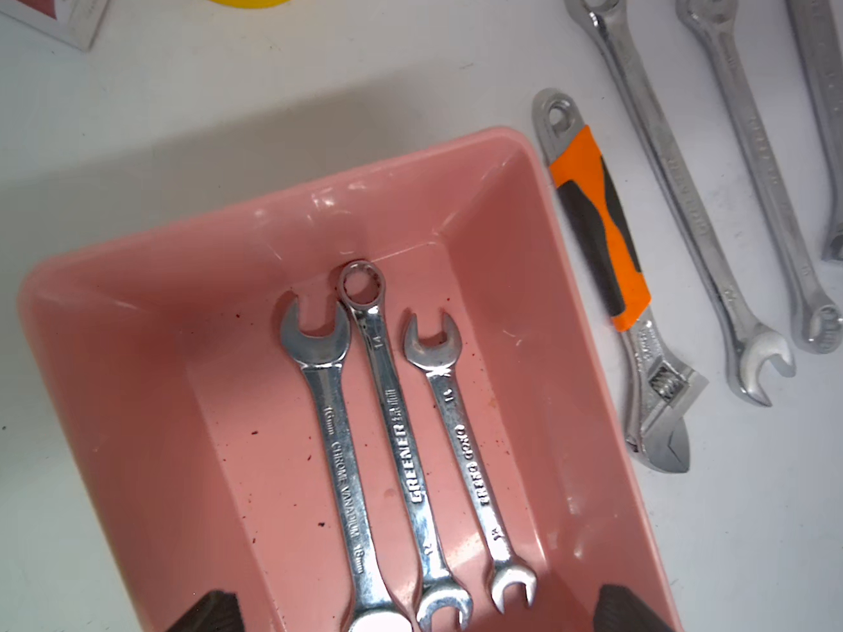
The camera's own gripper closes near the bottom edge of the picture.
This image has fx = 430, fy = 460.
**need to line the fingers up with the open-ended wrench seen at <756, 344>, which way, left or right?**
right

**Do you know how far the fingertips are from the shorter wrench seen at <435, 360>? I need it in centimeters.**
13.0

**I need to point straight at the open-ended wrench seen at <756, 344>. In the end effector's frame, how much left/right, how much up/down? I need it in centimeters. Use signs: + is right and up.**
(20.3, -2.0)

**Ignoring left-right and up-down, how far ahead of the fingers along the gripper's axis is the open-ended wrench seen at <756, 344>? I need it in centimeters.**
17.6

